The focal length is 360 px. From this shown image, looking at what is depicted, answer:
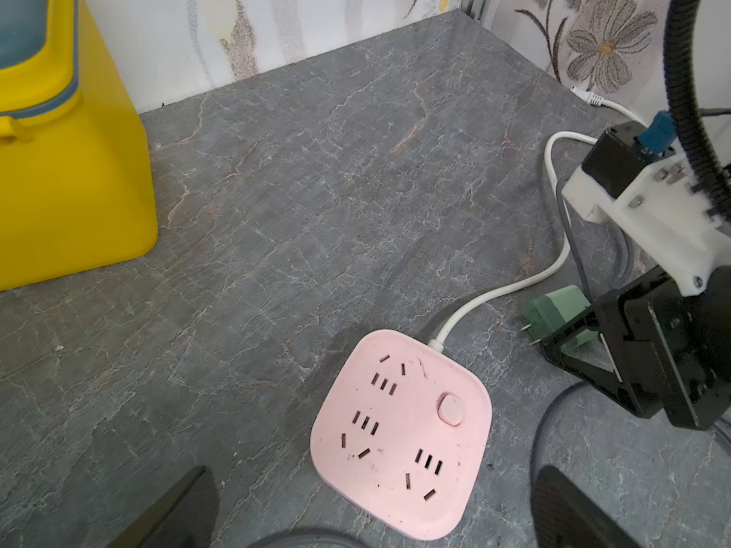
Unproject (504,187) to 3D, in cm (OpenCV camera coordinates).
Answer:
(14.2, -8.2, 36.6)

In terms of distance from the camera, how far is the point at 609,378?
0.21m

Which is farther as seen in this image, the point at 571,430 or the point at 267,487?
the point at 571,430

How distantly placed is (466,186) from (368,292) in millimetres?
154

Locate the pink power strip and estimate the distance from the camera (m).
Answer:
(404, 432), 0.212 m

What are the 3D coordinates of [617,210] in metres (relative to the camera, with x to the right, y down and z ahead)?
(0.137, -0.032, 0.195)

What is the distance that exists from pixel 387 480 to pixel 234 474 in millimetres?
95

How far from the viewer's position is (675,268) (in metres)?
0.18

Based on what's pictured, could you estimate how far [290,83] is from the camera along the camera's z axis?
41.6cm

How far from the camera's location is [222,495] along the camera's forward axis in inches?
8.42

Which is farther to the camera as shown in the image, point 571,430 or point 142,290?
point 142,290

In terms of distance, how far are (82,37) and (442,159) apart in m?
0.29

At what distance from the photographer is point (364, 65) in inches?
17.59

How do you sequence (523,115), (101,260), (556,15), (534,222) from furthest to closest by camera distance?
(556,15)
(523,115)
(534,222)
(101,260)

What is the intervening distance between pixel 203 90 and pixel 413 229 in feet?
0.96

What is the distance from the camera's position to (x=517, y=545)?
21.5cm

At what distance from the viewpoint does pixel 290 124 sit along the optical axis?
38.0 cm

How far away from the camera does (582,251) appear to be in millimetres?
334
